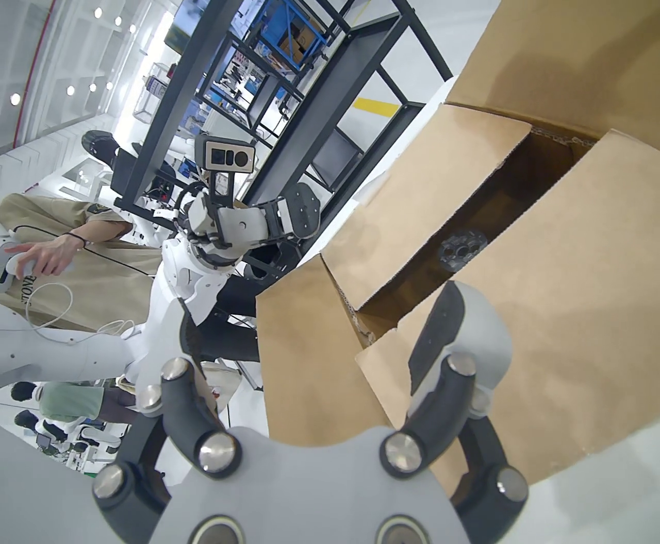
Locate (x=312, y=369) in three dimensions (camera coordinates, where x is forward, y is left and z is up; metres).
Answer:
(0.253, 0.010, -0.107)

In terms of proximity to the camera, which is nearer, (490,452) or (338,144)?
(490,452)

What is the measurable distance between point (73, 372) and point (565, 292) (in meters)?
0.614

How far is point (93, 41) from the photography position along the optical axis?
10.662ft

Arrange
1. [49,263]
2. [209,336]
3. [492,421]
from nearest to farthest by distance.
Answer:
[492,421] → [49,263] → [209,336]

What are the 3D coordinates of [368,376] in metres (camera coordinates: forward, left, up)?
(0.209, -0.039, -0.095)

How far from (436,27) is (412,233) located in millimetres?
1882

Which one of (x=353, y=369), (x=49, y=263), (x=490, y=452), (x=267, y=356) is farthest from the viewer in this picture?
(x=49, y=263)

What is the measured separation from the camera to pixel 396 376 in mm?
190

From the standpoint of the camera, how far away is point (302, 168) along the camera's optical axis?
656 millimetres

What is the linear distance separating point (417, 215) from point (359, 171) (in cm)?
93.8

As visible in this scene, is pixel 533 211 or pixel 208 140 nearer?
pixel 533 211

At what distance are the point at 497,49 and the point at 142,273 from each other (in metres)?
0.954

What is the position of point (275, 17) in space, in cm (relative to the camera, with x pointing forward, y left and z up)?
(205.5, 40.8, 215.9)

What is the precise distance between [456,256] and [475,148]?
133 millimetres

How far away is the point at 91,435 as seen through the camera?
2325 mm

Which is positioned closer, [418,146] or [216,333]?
[418,146]

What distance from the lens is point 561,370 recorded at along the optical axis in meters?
0.124

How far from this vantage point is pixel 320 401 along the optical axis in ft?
0.753

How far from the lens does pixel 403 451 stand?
0.058 metres

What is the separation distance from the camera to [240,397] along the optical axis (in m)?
1.554

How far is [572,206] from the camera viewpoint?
0.481 ft

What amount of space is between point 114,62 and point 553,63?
571.9 cm
